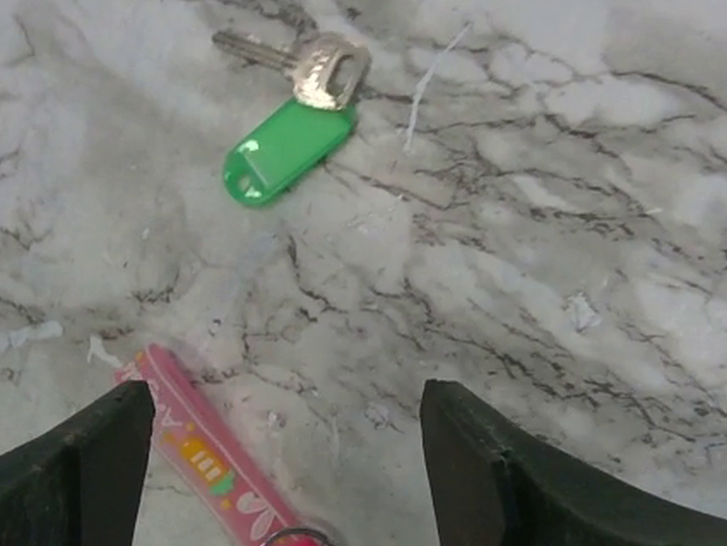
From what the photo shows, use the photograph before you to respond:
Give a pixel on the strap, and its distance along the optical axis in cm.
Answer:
(214,464), 20.7 cm

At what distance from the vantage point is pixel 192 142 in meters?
0.225

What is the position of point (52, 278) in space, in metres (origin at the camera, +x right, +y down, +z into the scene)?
(-0.111, 0.002, 0.232)

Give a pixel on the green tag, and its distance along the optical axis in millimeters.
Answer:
(286, 154), 215 millimeters

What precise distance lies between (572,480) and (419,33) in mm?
161

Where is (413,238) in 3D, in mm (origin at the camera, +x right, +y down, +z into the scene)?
(15, -10, 212)

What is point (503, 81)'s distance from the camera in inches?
8.24

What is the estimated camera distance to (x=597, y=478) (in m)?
0.092

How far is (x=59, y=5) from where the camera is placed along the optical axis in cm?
23.6

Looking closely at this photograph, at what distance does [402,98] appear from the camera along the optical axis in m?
0.214

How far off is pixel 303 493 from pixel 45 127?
0.156 metres

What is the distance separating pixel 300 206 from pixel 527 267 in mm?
73

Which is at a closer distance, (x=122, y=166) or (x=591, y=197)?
(x=591, y=197)

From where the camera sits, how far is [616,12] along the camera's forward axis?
8.06 inches

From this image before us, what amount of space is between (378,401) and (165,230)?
0.301 feet

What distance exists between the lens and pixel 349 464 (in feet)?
0.695

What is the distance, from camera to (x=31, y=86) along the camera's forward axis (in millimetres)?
236

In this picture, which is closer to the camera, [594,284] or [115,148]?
[594,284]
